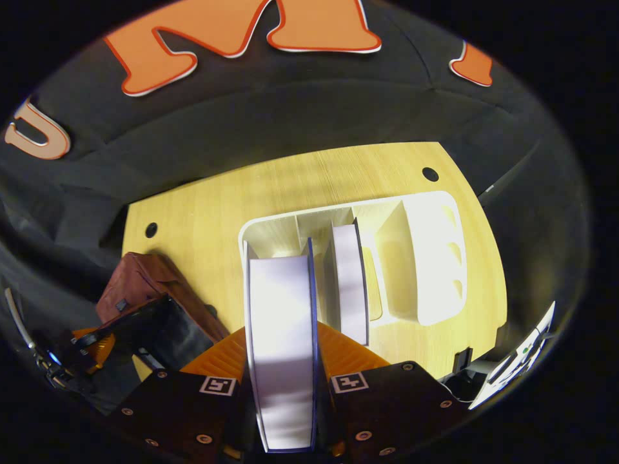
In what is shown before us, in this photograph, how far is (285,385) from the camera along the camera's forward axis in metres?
0.084

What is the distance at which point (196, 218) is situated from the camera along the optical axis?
498mm

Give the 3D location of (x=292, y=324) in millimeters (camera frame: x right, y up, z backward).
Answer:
(-8, -59, -105)

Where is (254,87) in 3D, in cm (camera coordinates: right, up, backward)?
(-7.2, 25.3, -23.5)

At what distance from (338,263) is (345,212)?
0.113 metres

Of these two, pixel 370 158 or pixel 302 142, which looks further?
pixel 370 158

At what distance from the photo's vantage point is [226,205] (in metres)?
0.510

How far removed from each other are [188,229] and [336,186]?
1.369 feet

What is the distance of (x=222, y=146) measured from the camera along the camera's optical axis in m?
0.384

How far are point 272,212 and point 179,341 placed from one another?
429 mm

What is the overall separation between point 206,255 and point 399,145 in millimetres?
679

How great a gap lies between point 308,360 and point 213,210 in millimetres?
508

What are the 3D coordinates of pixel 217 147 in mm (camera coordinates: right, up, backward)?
(-191, 212, -380)

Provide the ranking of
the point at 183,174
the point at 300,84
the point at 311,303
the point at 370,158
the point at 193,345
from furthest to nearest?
the point at 370,158
the point at 183,174
the point at 193,345
the point at 300,84
the point at 311,303

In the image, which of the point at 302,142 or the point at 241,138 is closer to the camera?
the point at 241,138

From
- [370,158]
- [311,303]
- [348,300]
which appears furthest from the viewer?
[370,158]

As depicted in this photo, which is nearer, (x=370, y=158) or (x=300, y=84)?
(x=300, y=84)

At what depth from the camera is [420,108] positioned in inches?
12.43

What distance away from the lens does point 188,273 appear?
446mm

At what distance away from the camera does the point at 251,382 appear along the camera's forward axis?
7.3 centimetres

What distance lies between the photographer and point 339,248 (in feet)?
0.698

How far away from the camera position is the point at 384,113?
342 millimetres

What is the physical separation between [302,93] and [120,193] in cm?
59.6
